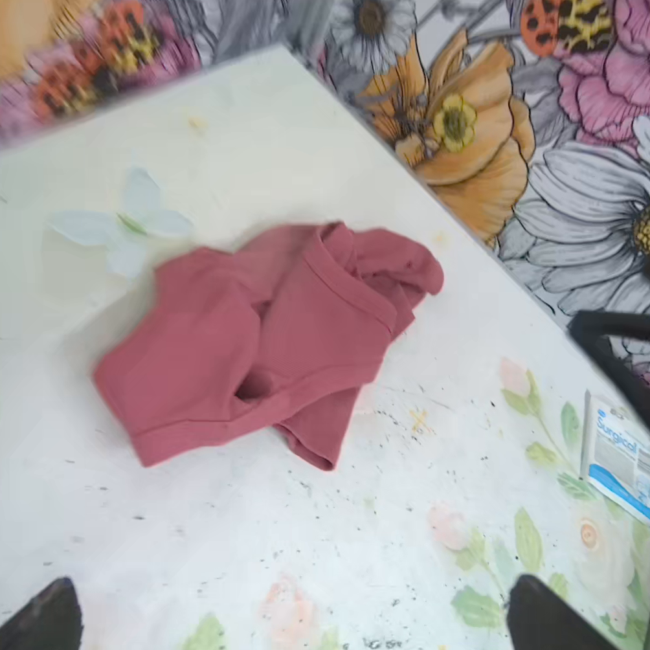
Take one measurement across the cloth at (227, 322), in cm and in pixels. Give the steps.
Real size ≈ 19.5 cm
Opposite edges: (156, 279), (355, 398)
Apparent size = √((355 - 156)² + (398 - 279)²) = 232 px
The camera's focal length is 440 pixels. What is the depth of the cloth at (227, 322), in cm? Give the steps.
Distance = focal length · real size / apparent size = 440 · 19.5 / 232 = 37.0 cm
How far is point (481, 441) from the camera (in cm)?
43.2
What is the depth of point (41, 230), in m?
0.365
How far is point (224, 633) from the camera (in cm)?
29.6
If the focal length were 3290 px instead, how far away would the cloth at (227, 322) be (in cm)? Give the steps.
Distance = focal length · real size / apparent size = 3290 · 19.5 / 232 = 276.5 cm
